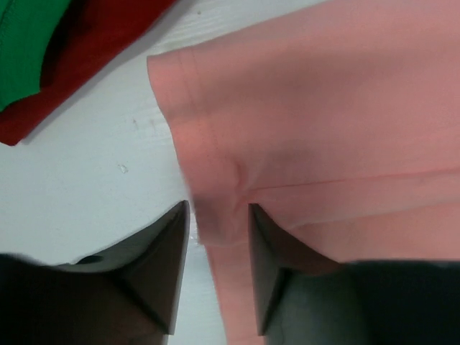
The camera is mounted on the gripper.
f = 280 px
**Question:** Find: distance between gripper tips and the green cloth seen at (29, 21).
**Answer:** 12.0 centimeters

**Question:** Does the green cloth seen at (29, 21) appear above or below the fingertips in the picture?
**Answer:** above

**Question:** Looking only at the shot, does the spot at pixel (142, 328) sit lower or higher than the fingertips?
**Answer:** lower

